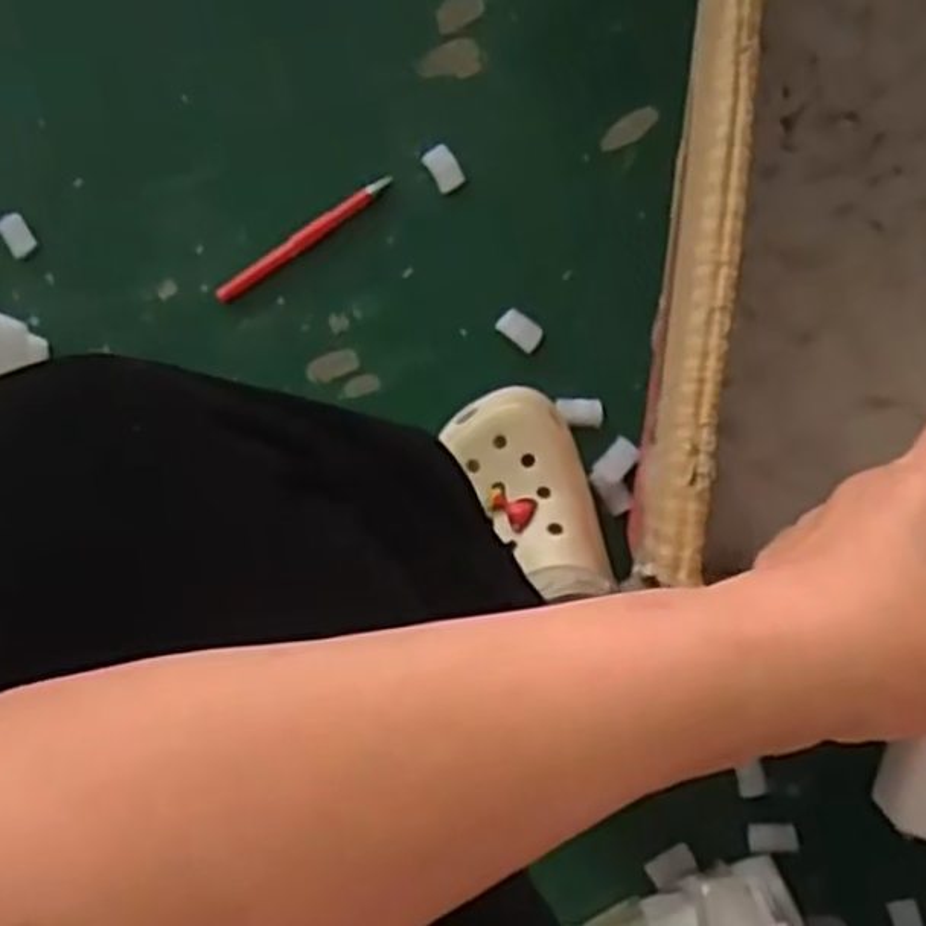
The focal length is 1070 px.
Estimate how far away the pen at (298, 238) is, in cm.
71.6
